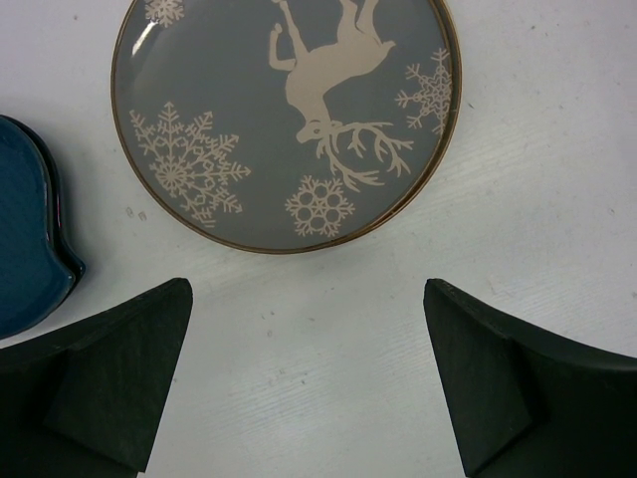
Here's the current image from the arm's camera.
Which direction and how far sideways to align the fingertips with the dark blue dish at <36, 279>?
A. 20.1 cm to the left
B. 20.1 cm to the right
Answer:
A
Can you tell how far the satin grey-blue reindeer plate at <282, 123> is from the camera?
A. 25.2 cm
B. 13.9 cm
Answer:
A
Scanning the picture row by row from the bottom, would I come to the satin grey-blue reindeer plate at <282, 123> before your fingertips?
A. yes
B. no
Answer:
B
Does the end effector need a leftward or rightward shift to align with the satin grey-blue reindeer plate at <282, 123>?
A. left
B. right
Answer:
A
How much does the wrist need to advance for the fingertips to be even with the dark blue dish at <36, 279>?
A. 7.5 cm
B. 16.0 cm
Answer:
A
